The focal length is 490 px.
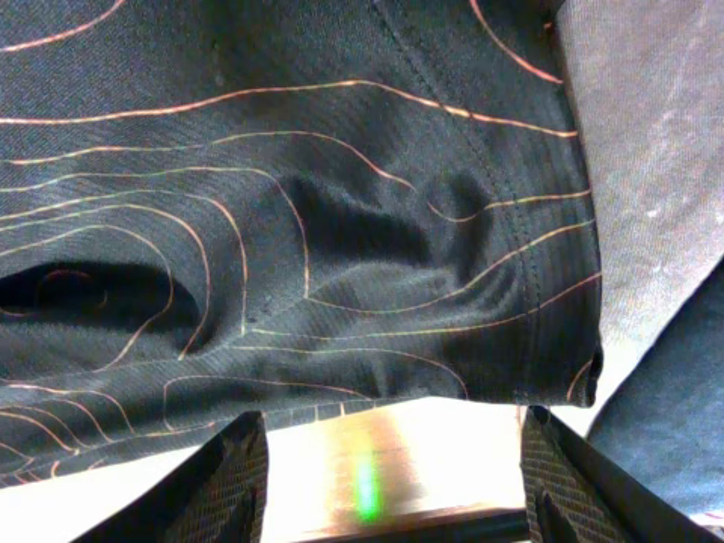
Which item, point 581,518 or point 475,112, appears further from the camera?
point 475,112

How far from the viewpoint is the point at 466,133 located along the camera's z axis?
96mm

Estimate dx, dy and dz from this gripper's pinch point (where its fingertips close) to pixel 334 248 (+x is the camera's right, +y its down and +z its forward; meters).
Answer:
(-0.012, -0.040, 0.023)

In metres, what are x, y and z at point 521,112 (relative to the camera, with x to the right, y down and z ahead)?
(0.031, -0.031, 0.094)

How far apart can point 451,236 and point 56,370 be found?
122 mm

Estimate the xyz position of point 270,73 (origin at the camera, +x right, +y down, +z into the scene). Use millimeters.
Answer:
(-16, -36, 90)

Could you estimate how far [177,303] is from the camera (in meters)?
0.135

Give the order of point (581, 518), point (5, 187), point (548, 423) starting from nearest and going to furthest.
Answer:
point (581, 518), point (548, 423), point (5, 187)

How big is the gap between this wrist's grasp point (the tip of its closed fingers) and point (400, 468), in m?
0.173

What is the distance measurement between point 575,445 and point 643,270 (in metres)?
0.065

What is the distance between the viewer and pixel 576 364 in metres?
0.142

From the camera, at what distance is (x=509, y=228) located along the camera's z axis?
112 mm

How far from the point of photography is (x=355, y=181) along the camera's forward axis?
0.354ft

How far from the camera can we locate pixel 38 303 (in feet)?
0.445

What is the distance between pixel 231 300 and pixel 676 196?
0.112 metres

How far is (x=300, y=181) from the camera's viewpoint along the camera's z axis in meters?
0.109

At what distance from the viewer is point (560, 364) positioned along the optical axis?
5.61 inches

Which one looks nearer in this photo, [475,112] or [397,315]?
[475,112]

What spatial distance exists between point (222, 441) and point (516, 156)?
0.078 metres

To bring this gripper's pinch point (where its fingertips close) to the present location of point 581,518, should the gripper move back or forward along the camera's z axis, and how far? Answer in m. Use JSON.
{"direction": "back", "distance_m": 0.033}

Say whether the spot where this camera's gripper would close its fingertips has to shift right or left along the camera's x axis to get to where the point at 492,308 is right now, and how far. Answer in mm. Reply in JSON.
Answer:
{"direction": "right", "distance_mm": 30}

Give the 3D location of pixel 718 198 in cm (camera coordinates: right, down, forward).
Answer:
(8.1, -1.7, 10.6)

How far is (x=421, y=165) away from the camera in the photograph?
0.102m

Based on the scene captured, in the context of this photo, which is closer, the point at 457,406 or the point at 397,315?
the point at 397,315

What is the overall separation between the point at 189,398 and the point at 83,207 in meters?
0.080

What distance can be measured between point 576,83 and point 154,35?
78 mm

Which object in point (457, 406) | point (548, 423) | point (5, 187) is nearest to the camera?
point (548, 423)
